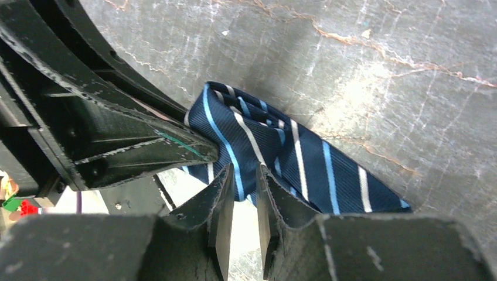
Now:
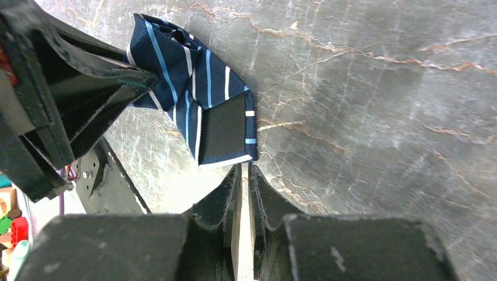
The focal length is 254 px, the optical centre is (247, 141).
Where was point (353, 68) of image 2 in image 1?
[435, 87]
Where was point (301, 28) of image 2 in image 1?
[374, 37]
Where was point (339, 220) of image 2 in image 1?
on the gripper
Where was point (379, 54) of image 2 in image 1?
[469, 74]
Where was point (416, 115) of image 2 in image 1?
out of view
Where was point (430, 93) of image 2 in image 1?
out of view
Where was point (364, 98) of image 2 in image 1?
[444, 120]
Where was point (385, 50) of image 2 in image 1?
[478, 71]
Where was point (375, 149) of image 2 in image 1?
[451, 175]
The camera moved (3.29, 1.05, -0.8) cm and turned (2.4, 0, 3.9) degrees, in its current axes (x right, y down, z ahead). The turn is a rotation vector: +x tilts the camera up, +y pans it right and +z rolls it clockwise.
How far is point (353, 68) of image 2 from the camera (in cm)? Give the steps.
In image 1: (435, 87)
Lens distortion: small
Without the rotation = (435, 87) rotated by (-2.4, 0, -3.9) degrees = (430, 86)
Parallax in x = 430 - 353 = 77 px
Pixels from centre = 430 - 247 = 183 px
Depth = (focal length * move right - pixels from centre * move ahead) / parallax = (254 * 3.29 - 183 * (-0.8)) / 77 = (835.66 - (-146.4)) / 77 = 982.06 / 77 = 12.8 cm
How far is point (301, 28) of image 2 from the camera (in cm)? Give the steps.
In image 1: (374, 37)
Lens distortion: small
Without the rotation = (374, 37) rotated by (-2.4, 0, -3.9) degrees = (365, 41)
Parallax in x = 365 - 301 = 64 px
Pixels from centre = 365 - 247 = 118 px
Depth = (focal length * move right - pixels from centre * move ahead) / parallax = (254 * 3.29 - 118 * (-0.8)) / 64 = (835.66 - (-94.4)) / 64 = 930.06 / 64 = 14.5 cm
